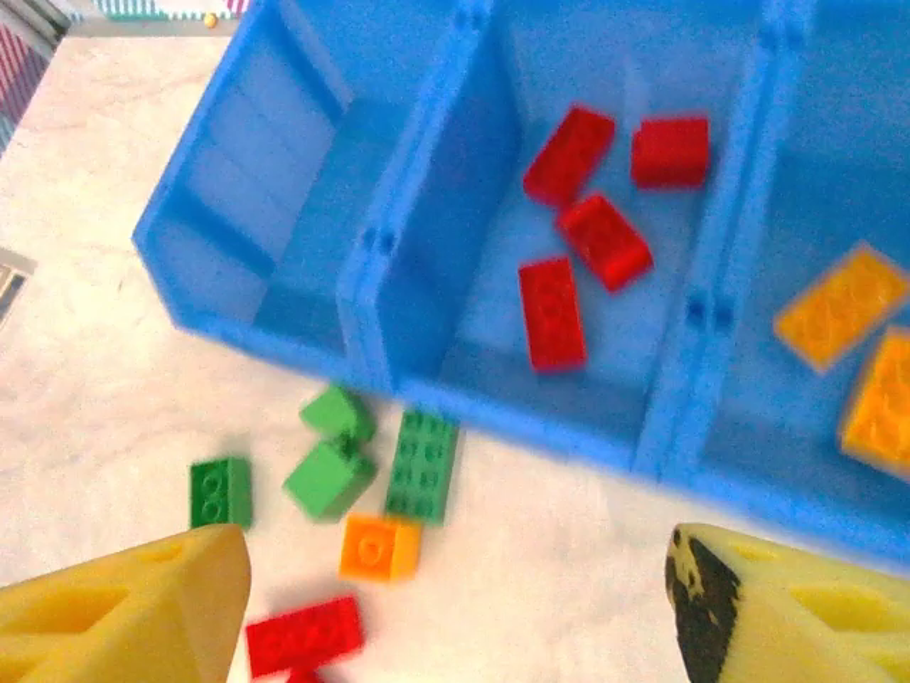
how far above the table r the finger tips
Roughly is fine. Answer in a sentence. The tips are 24 cm up.
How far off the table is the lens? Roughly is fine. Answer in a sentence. The camera is at 34 cm.
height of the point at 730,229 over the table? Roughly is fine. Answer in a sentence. Its height is 11 cm.
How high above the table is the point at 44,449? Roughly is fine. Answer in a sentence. It's 0 cm up.
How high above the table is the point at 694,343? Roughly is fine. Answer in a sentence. It's 11 cm up.
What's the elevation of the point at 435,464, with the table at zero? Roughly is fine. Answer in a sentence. It's 2 cm up.
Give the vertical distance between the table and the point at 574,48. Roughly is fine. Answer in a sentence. It's 7 cm up.
